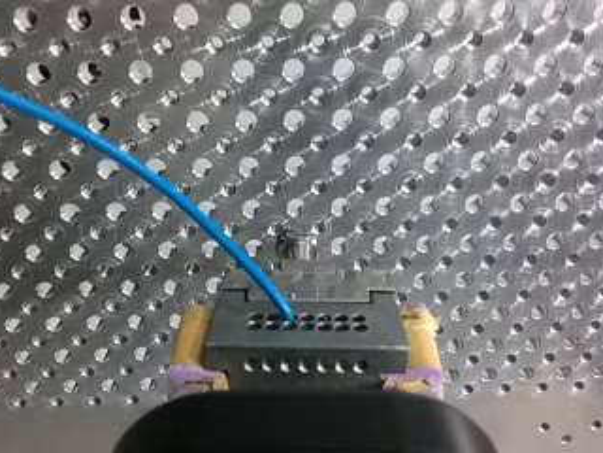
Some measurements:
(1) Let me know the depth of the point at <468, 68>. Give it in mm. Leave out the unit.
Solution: 229
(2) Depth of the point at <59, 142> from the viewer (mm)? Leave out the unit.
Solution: 236
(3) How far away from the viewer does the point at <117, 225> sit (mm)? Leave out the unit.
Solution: 254
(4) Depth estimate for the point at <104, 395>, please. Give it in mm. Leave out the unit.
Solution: 298
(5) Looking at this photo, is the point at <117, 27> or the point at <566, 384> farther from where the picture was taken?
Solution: point at <566, 384>
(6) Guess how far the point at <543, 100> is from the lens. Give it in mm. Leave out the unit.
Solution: 235
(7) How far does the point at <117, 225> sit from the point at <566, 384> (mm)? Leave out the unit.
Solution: 246
